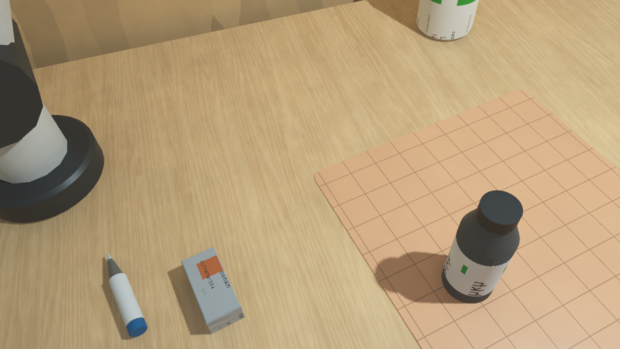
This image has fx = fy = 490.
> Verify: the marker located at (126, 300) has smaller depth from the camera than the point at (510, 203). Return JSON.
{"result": false}
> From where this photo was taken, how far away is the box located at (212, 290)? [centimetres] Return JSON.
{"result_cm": 41.7}
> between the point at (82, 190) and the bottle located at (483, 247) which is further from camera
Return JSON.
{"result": "point at (82, 190)"}
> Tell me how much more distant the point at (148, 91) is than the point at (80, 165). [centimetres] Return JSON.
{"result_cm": 11.9}
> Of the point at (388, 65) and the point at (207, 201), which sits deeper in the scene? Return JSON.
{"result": "point at (388, 65)"}
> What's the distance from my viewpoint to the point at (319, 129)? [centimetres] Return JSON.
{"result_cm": 56.3}
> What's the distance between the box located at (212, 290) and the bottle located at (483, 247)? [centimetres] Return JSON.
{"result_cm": 22.4}
